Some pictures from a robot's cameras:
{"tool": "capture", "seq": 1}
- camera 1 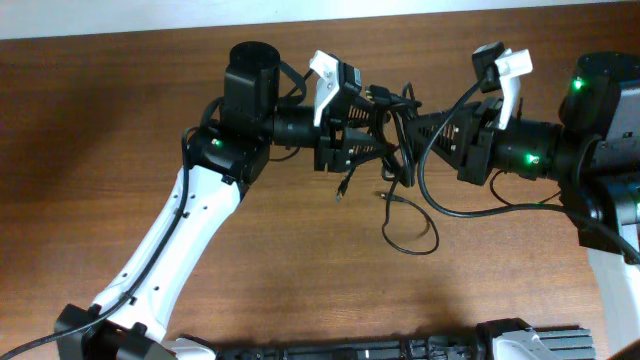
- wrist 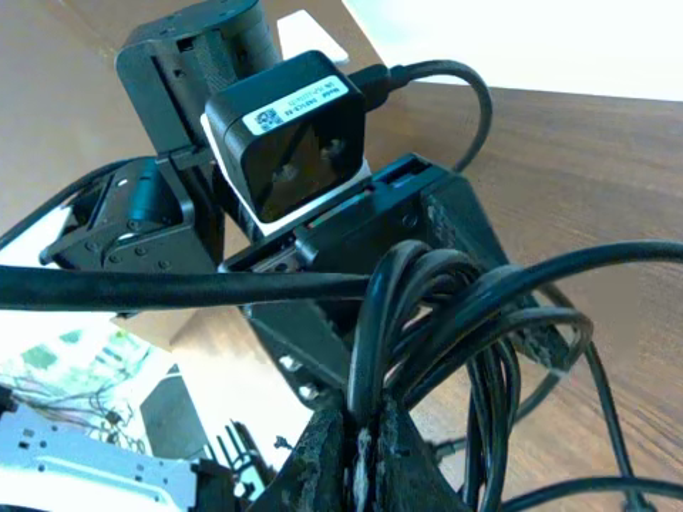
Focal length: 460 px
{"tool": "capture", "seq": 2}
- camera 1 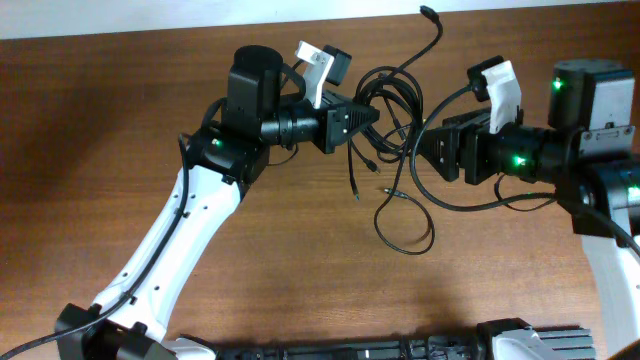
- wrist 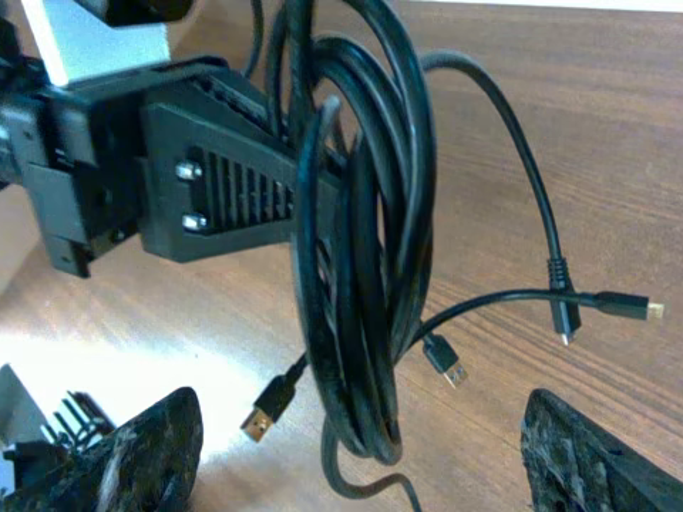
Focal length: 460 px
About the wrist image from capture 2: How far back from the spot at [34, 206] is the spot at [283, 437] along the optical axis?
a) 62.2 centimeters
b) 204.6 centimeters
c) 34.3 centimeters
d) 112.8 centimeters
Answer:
c
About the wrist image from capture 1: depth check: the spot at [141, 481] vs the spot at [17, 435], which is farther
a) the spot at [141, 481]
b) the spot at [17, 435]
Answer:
a
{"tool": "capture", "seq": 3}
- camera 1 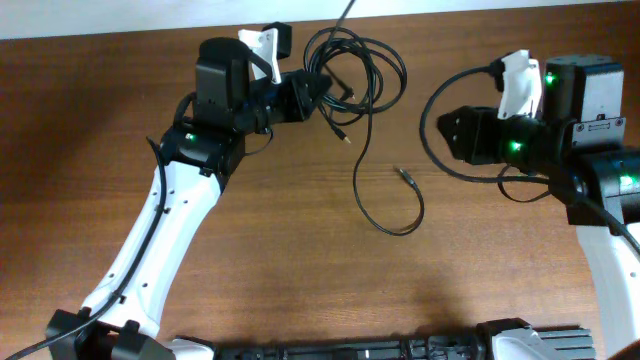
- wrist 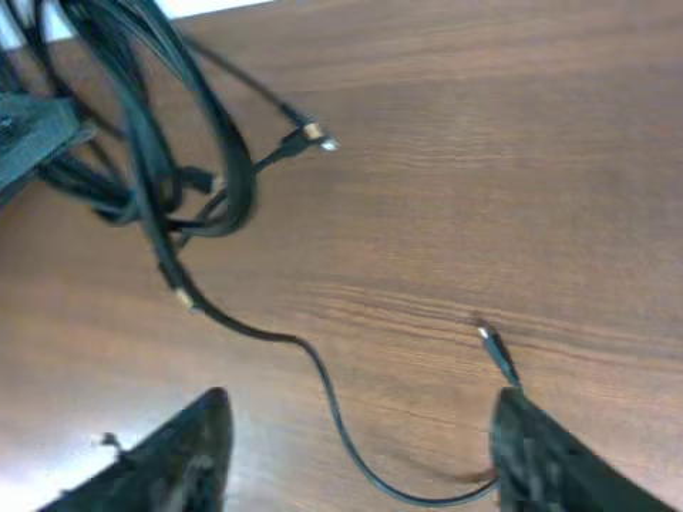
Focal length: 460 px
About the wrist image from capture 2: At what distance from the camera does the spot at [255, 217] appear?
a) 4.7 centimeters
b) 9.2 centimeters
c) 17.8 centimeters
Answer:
c
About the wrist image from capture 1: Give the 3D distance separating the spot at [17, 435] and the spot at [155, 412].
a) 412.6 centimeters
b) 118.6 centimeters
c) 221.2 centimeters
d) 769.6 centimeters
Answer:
c
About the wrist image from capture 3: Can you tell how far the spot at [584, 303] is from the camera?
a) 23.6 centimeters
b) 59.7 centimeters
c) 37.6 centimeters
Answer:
c
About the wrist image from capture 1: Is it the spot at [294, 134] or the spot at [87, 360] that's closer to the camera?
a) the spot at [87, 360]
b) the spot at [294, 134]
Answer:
b
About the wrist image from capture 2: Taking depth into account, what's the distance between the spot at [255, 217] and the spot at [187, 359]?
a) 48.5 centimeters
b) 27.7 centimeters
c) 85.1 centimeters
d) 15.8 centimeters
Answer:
a
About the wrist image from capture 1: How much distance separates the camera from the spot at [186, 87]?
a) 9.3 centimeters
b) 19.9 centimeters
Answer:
b
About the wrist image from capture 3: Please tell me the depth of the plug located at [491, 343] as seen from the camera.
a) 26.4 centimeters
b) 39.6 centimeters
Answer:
b
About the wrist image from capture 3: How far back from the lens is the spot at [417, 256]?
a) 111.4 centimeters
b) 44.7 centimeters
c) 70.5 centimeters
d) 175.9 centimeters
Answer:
b
